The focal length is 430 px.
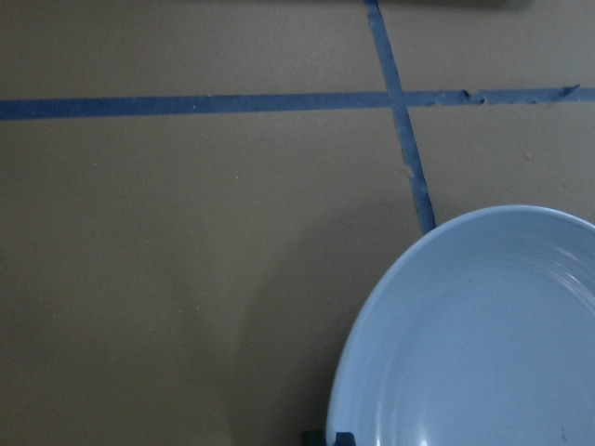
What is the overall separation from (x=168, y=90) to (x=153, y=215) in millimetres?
64

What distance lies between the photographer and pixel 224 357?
189 millimetres

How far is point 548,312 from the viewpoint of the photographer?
0.219 metres

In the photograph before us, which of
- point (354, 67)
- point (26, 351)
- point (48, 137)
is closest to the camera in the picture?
point (26, 351)

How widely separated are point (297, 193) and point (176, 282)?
7.2cm

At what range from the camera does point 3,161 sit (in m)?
0.185

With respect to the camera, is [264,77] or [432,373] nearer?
[432,373]

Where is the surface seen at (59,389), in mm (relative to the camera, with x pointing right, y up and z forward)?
(-94, -65, 169)

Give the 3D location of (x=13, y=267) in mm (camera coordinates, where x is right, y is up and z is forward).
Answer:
(-116, -17, 176)

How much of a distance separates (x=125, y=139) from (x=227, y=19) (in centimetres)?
8.7

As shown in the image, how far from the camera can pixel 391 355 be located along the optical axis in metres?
0.191

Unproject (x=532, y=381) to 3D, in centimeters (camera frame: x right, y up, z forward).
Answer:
(11.5, -7.7, 21.2)

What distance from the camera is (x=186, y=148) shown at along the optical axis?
20.7 centimetres

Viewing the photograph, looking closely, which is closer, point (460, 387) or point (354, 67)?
point (460, 387)

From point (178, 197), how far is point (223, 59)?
79mm

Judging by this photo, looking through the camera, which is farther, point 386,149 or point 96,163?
point 386,149

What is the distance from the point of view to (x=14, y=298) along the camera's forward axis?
173 mm

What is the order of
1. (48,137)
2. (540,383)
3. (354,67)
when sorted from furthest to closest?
(354,67) → (540,383) → (48,137)

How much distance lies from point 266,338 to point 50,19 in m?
0.182

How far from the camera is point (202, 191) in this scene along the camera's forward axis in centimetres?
20.4

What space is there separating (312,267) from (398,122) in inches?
3.87

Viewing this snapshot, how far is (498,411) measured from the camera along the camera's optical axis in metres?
0.205

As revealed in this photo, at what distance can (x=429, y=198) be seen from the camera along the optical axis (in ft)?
0.772
